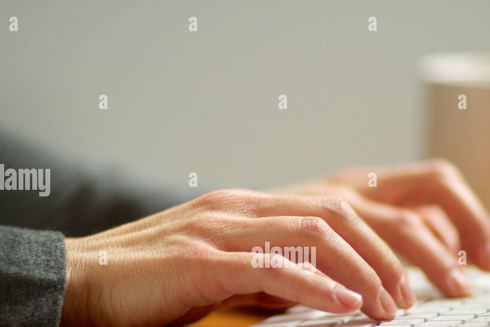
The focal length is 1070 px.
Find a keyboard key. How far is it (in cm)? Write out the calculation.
Location: (438, 324)
Endpoints: (413, 326), (462, 323)
Span in pixels = √((462 − 413)² + (326 − 323)²) = 49 px
Physical span ≈ 1.8 cm
Depth = focal length × physical span ÷ span in pixels = 1070 × 1.8 ÷ 49 = 39.3 cm
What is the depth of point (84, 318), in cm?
41.9
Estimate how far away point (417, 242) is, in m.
0.498
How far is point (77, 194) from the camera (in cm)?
55.8
